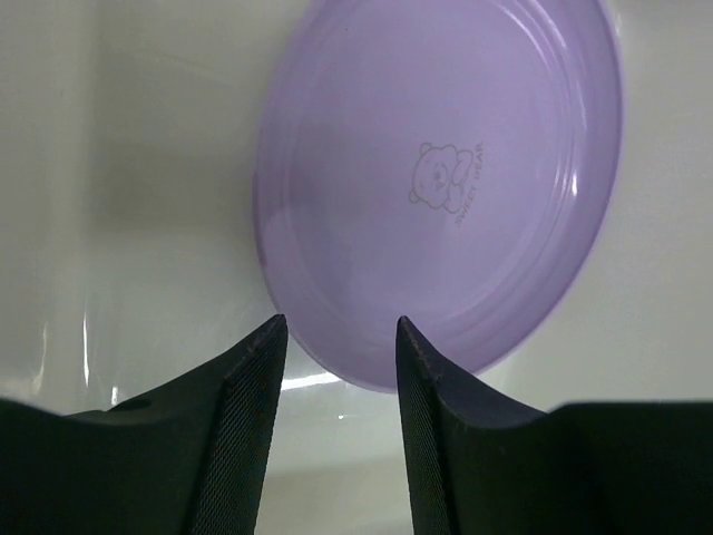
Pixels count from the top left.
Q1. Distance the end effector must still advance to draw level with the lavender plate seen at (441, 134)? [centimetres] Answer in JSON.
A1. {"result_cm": 9.5}

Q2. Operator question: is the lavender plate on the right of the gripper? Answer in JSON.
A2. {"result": true}

